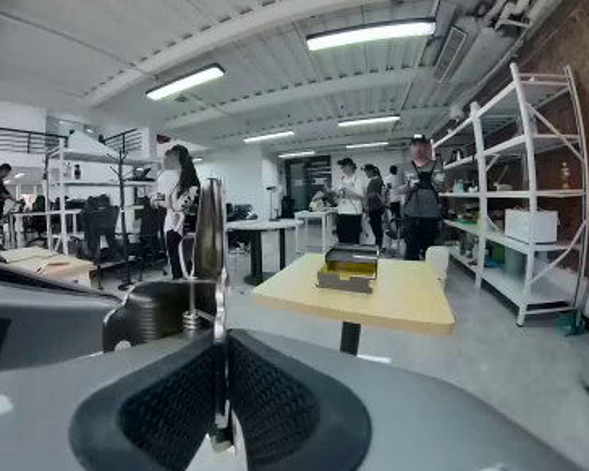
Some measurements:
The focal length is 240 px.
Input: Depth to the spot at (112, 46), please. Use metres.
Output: 4.69
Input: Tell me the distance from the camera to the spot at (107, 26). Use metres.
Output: 3.87
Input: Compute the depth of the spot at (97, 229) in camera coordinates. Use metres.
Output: 6.34
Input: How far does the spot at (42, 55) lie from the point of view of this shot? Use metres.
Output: 3.73
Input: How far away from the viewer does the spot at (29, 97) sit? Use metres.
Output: 5.11
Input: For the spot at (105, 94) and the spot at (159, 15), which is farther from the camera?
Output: spot at (105, 94)
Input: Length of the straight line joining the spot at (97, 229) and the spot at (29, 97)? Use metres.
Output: 6.63
